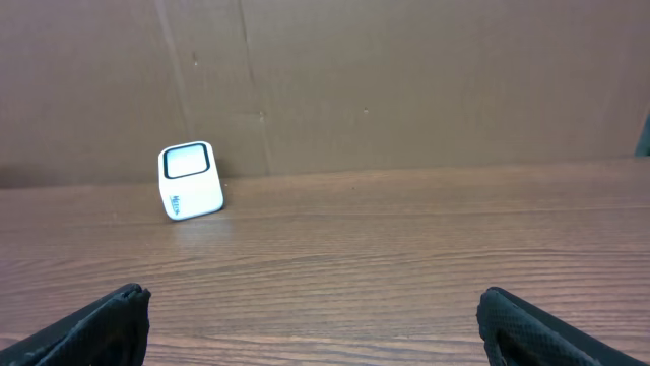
The depth of the surface at (490, 23) exceeds that of the surface at (193, 345) by 20.1 cm.
From where the picture was taken, the surface at (259, 285) is about 37.5 cm away.
As the crow flies, the surface at (595, 206) to the surface at (193, 345) is 53.4 cm.
From the camera, the surface at (606, 122) is more distant than the surface at (595, 206) by 10.5 cm.
The camera is separated from the surface at (562, 250) by 37.7 cm.
The surface at (388, 84) sits 56.5 cm from the camera.
